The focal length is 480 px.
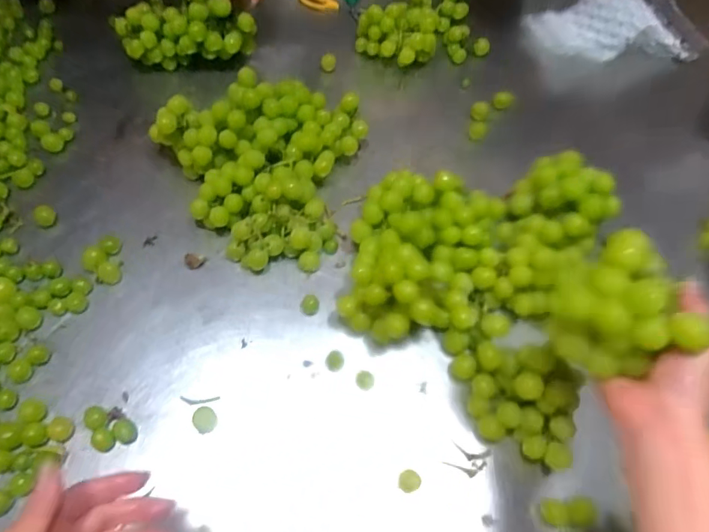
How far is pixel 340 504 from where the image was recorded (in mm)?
484

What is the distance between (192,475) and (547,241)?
470mm

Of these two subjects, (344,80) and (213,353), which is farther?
(344,80)

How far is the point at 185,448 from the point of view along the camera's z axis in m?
0.483

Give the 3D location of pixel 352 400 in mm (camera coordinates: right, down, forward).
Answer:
(-4, 149, 529)

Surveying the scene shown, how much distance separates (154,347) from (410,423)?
11.72 inches

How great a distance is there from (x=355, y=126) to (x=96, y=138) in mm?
372

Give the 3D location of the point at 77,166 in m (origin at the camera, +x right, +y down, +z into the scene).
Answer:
(-0.385, -0.139, 0.634)

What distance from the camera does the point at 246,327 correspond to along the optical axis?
553 mm

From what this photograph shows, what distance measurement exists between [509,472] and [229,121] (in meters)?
0.511

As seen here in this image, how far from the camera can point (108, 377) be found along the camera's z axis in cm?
50.5

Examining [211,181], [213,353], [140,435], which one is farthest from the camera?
[211,181]

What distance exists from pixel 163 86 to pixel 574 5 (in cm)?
72.6

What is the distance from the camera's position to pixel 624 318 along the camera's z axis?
35.1 cm

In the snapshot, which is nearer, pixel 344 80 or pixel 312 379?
pixel 312 379

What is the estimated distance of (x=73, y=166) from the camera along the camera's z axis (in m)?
0.633

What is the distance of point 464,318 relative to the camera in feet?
1.728

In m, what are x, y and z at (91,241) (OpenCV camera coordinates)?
(-0.331, -0.031, 0.576)

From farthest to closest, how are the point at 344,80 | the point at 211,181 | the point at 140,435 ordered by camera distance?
the point at 344,80, the point at 211,181, the point at 140,435

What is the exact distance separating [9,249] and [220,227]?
0.265 metres

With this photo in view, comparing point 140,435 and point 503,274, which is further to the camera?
point 503,274

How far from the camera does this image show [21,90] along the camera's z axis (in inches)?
27.09

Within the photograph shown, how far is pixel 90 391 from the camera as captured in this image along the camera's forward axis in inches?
19.61
